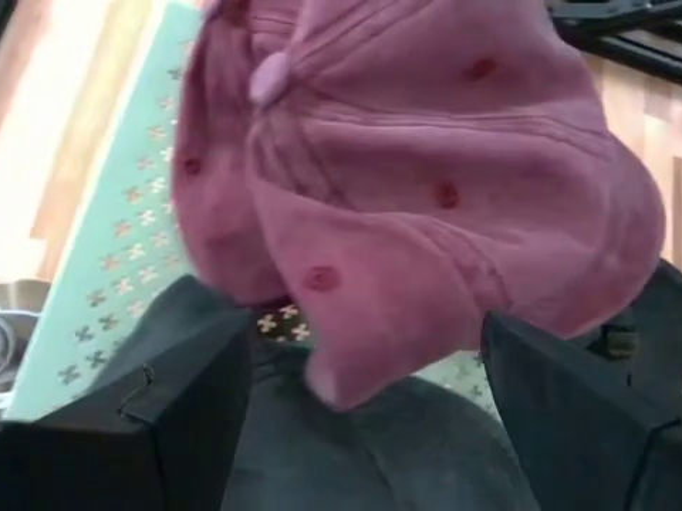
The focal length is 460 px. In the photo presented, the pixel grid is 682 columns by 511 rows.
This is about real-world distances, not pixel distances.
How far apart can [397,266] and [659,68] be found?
20.66 inches

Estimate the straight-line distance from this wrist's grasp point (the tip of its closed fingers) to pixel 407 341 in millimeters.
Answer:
36

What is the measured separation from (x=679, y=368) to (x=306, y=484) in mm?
418

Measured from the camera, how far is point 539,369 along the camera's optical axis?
0.083 m

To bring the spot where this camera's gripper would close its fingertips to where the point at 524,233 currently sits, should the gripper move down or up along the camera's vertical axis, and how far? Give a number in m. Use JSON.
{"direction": "up", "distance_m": 0.028}

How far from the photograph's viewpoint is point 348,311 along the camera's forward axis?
14.0 cm

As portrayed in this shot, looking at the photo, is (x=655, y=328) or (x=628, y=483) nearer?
(x=628, y=483)

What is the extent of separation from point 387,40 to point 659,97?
0.491 m

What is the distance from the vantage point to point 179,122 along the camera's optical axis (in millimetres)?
203

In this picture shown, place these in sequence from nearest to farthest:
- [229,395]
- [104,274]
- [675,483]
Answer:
[675,483], [229,395], [104,274]

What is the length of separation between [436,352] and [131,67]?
1.147 feet

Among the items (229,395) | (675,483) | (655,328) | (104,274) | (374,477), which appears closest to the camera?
(675,483)

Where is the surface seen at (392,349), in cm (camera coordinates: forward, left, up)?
(14.1, -1.6, -2.9)

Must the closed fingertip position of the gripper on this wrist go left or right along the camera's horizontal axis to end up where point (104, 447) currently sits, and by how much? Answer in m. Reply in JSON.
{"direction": "left", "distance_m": 0.032}

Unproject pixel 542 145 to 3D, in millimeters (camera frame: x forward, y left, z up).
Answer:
(161, -70, 38)

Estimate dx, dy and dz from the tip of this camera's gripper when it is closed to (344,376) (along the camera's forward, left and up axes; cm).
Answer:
(3.0, 0.6, -1.7)

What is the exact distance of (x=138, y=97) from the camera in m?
0.212

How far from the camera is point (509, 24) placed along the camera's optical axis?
6.17 inches

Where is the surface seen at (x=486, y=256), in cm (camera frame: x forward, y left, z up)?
(15.4, -4.8, 0.0)

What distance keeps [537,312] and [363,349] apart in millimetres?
67

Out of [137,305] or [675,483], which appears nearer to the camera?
[675,483]

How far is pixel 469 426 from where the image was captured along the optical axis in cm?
17.8

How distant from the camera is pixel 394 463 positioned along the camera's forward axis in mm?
157

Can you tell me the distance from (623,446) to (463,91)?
13.3cm

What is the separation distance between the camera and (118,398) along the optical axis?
0.209ft

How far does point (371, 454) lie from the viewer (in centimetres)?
15.4

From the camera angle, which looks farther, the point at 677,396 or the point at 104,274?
the point at 104,274
